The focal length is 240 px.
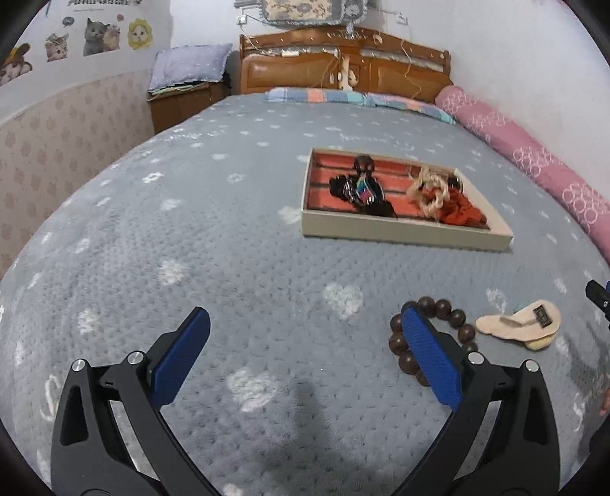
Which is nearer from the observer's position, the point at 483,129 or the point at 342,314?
the point at 342,314

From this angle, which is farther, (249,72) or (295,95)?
(249,72)

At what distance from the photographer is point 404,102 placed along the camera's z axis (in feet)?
4.237

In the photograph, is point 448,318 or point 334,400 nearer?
point 334,400

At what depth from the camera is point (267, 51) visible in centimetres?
143.1

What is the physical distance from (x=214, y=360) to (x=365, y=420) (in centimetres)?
12.9

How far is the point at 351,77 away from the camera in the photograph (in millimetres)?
1464

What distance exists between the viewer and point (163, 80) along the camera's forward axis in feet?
4.173

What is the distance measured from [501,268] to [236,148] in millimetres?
604

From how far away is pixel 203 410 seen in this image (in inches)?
5.18

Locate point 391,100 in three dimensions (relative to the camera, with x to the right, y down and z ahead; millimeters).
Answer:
(585, -961, 1299)

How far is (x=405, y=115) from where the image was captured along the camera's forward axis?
1.126m

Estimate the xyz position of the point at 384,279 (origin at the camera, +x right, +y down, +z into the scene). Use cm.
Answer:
(8.6, 3.9, 24.2)

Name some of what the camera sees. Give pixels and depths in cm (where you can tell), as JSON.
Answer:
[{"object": "wooden bead bracelet", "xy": [450, 317]}, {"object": "grey bedspread", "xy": [229, 237], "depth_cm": 28.3}]

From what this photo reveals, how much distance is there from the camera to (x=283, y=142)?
0.588 meters

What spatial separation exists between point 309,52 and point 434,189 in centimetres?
179.1

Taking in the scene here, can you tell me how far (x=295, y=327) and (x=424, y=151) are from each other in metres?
0.674

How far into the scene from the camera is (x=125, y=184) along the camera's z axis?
0.402 meters
